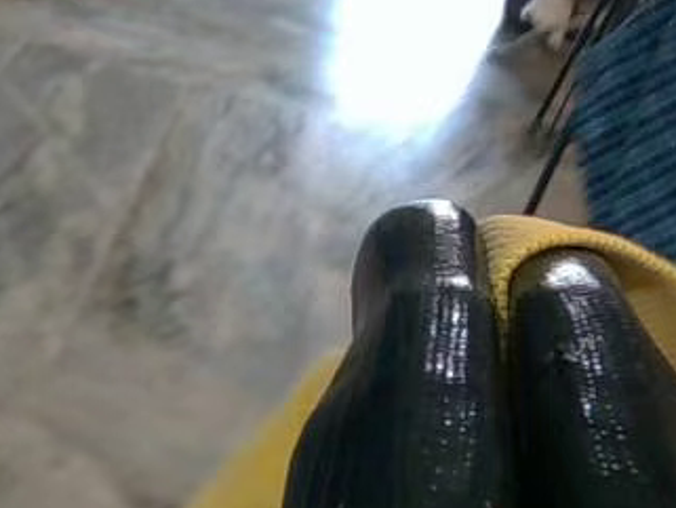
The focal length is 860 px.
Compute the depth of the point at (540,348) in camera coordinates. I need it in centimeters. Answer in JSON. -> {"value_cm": 7.1}
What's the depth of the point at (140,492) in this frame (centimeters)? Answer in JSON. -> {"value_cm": 99.6}
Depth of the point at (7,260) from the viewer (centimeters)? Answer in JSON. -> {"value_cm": 119.3}
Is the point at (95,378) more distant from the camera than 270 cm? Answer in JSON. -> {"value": false}
